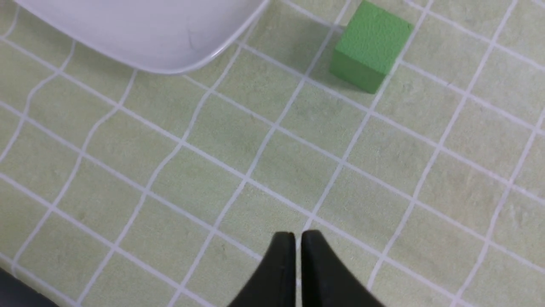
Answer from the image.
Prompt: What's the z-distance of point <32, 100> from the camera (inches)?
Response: 10.2 inches

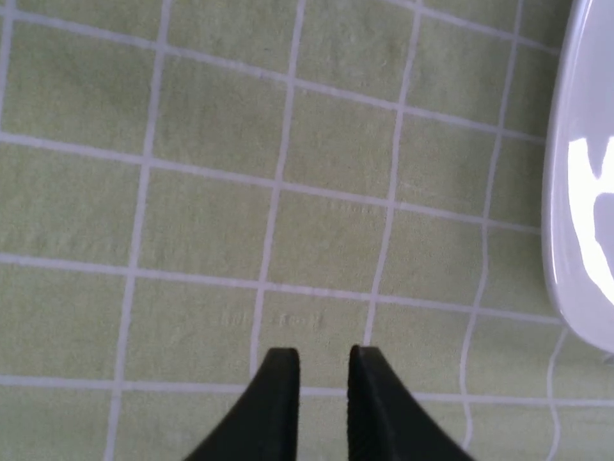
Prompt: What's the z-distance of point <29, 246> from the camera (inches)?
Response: 7.5 inches

